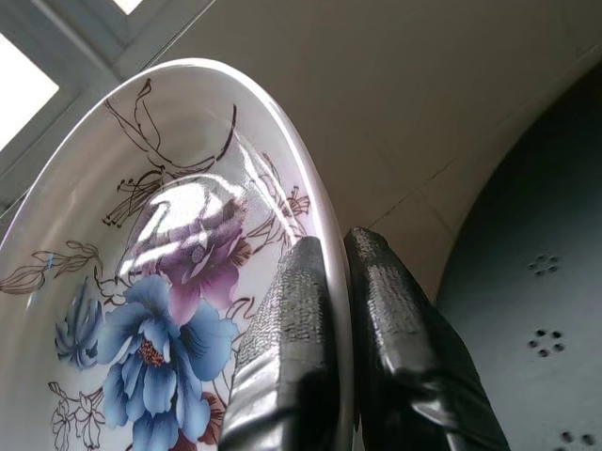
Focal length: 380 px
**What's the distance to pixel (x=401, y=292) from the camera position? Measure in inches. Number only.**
2.6

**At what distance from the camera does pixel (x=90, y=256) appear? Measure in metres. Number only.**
0.195

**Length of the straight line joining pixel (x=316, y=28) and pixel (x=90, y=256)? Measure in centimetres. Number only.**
24.6

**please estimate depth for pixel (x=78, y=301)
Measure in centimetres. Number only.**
19.1

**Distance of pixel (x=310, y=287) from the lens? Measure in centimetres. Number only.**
6.9

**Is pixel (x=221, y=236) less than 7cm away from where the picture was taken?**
No

